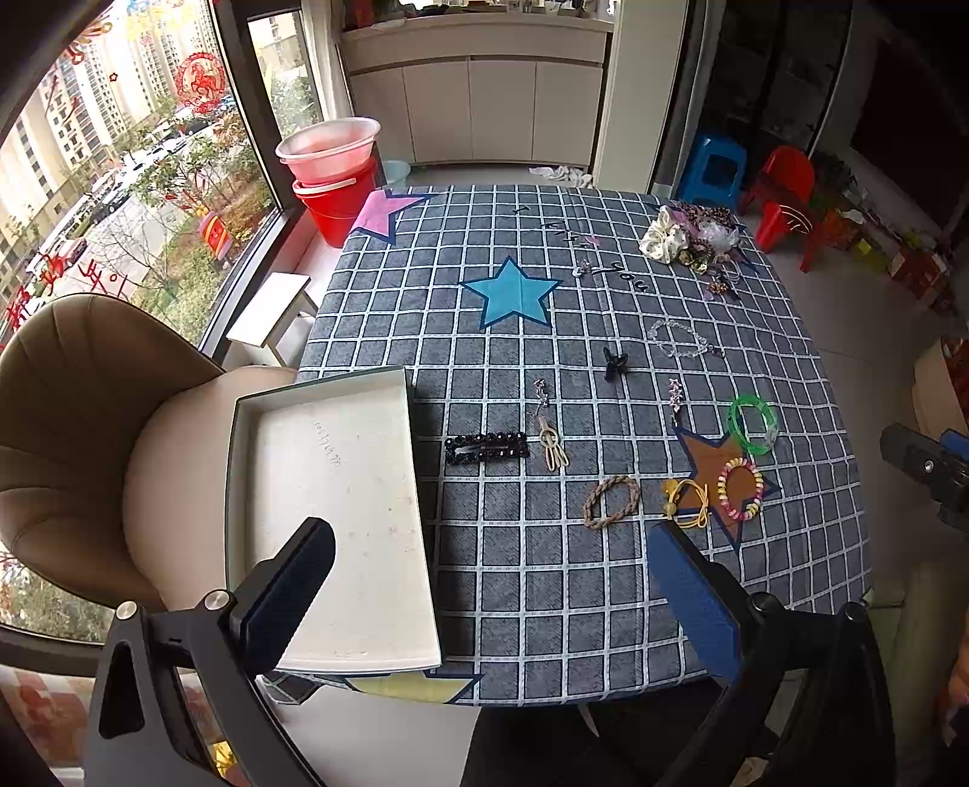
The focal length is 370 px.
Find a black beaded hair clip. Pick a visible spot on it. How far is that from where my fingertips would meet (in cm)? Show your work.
Where the fingertips would meet: pixel (488, 511), depth: about 13.1 cm
Black beaded hair clip: pixel (486, 447), depth: about 37.1 cm
Ahead = object depth - fingertip depth = 37.1 - 13.1 = 24.0 cm
Right of the fingertips: about -0.2 cm
Down from the fingertips: about -0.2 cm
Total distance = sqrt(ahead^2 + right^2 + down^2) = sqrt(24.0^2 + (-0.2)^2 + (-0.2)^2) = 24.0 cm
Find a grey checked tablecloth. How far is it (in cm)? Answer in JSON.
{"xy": [545, 582], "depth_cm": 31.5}
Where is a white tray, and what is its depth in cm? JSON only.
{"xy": [340, 515], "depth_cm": 33.9}
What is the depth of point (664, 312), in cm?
45.4
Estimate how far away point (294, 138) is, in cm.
100.6
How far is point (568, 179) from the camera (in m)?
1.539
